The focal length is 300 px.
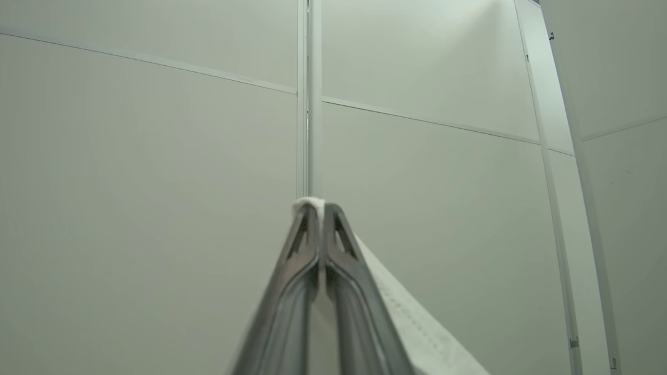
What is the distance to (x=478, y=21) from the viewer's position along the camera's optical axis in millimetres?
1121

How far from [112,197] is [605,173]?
1.217m

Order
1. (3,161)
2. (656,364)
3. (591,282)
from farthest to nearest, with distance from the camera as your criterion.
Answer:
(591,282), (656,364), (3,161)

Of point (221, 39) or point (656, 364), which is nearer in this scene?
point (221, 39)

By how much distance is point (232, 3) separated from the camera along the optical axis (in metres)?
0.729

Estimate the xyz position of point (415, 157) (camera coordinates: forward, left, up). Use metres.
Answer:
(0.907, -0.242, 0.088)

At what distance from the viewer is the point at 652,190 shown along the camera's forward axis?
75.1 cm

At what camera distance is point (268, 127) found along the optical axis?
726 mm

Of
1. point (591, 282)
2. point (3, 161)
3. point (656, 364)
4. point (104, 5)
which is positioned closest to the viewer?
point (3, 161)

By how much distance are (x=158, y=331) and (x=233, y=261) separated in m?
0.190

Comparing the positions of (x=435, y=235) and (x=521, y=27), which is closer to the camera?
(x=435, y=235)

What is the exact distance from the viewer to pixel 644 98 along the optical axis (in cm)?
80.2

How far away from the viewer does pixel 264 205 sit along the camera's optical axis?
0.692 meters

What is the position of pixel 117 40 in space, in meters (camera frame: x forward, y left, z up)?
(0.607, 0.449, 0.306)

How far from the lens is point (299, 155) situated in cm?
74.6

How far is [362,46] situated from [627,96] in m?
0.784

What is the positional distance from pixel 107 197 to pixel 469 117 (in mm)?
1031

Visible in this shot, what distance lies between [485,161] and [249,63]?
2.621 ft

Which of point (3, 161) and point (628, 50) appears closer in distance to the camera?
point (3, 161)

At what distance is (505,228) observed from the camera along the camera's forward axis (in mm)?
978

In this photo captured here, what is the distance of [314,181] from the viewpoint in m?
0.748

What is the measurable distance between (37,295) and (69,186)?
198mm

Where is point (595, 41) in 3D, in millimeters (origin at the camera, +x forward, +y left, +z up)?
(899, -792, 443)
